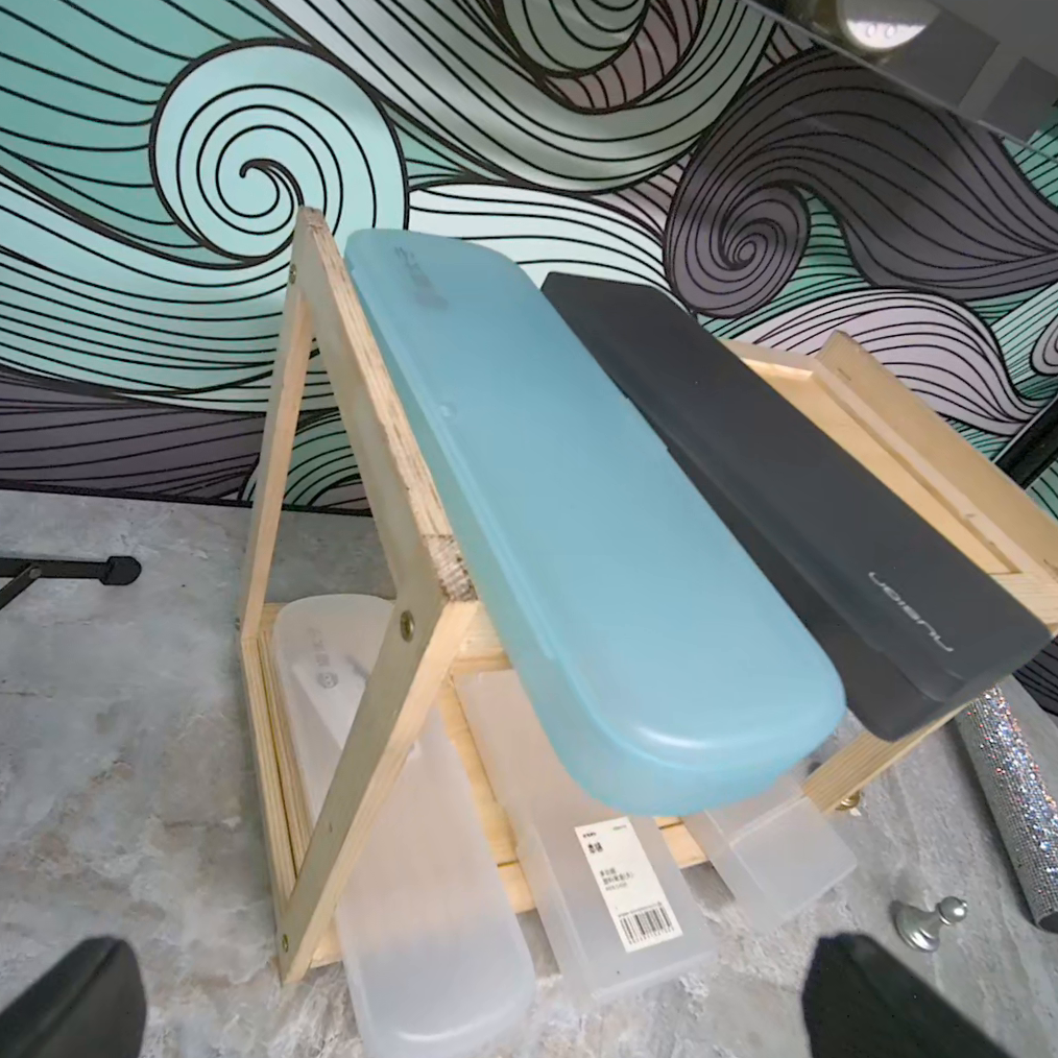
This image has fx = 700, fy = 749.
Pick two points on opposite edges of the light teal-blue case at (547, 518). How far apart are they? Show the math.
Actual span ≈ 19.8 cm
Edges: (344, 255), (758, 792)
Span in pixels = √((758 − 344)² + (792 − 255)²) = 678 px
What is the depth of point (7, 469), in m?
0.434
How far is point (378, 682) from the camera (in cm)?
18.8
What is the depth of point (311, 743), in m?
0.331
